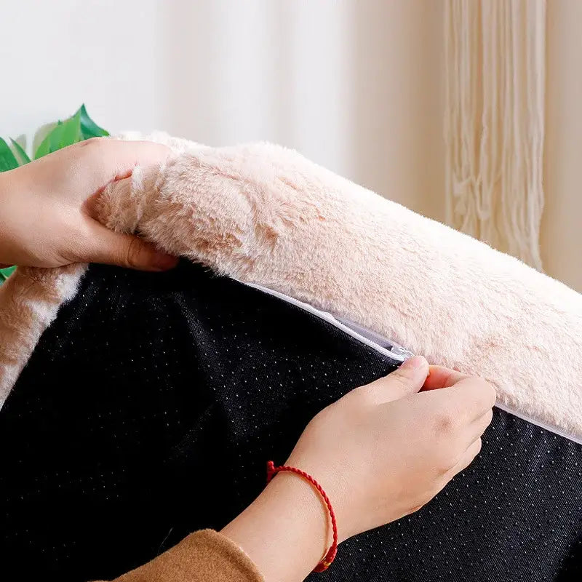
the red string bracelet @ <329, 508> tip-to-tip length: 0.06 meters
